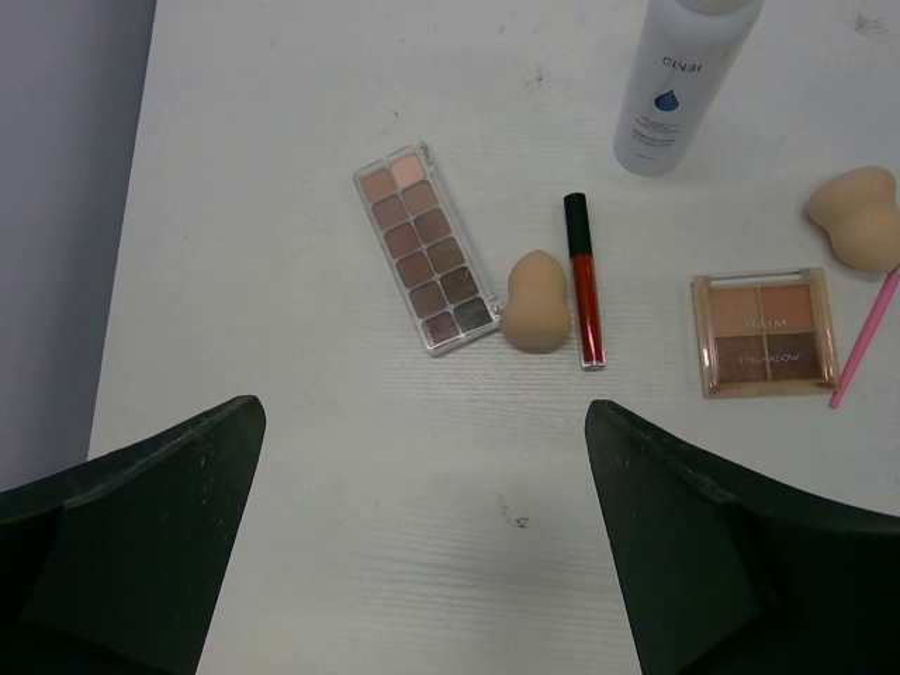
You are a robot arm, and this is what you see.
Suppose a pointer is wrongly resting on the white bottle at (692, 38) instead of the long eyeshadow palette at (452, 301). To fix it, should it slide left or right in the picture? Left.
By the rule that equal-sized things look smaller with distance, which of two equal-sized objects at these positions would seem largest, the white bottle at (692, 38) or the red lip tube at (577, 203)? The white bottle.
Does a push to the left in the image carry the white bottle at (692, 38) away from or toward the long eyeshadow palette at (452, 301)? Toward.
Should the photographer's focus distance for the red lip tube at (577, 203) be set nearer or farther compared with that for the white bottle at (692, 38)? Farther.
